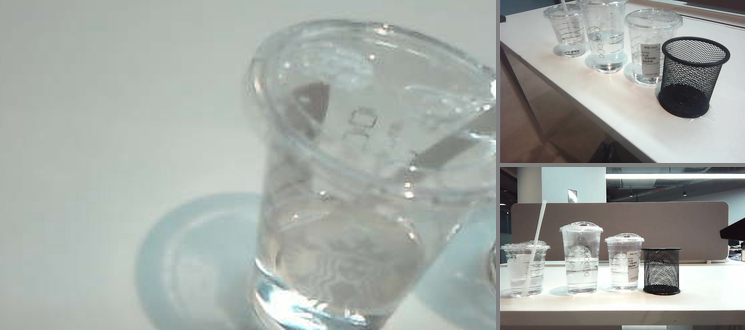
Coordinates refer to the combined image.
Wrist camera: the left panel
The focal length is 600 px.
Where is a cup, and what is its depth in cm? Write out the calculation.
Location: (370, 158)
Opposite edges: (392, 25), (399, 302)
Apparent size = sqrt((399 - 392)^2 + (302 - 25)^2) = 277 px
Actual size: about 10.0 cm
Distance = focal length * actual size / apparent size = 600 * 10.0 / 277 = 21.7 cm
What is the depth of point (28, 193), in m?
0.275
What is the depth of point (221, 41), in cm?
40.3
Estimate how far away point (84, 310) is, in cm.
23.8
